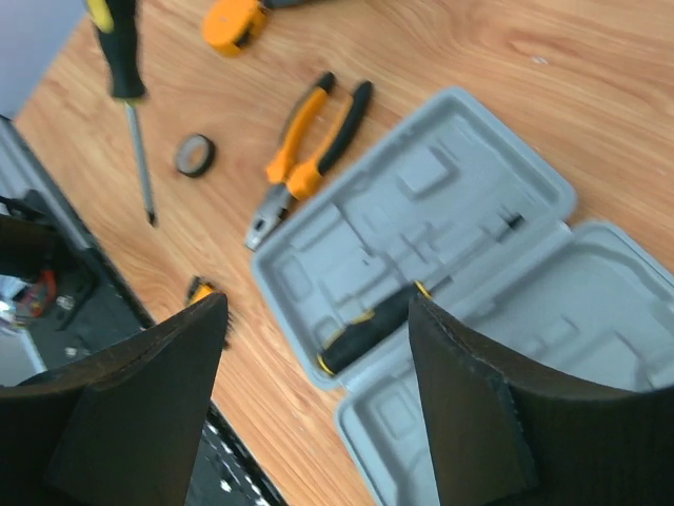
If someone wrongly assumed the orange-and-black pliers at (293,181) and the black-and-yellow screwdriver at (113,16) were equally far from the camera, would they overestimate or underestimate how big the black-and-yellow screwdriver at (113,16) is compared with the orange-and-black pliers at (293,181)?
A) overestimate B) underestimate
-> A
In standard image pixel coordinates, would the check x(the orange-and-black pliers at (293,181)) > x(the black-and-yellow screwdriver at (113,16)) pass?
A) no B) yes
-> B
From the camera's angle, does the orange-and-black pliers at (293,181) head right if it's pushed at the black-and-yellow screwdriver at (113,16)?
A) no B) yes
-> A
